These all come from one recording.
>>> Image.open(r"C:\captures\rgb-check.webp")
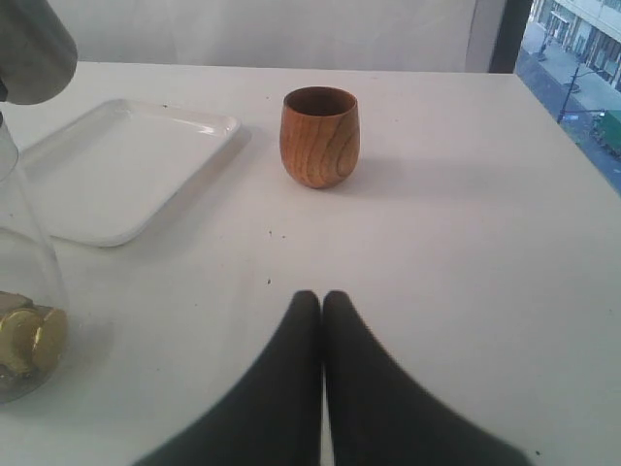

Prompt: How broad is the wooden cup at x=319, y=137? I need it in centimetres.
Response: Approximately 7.3 centimetres.

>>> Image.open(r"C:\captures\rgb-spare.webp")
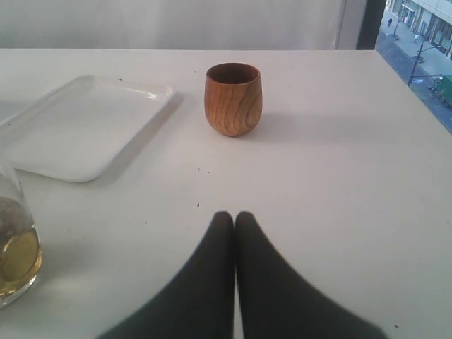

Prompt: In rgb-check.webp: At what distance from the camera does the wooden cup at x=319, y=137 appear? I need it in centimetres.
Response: Approximately 41.6 centimetres.

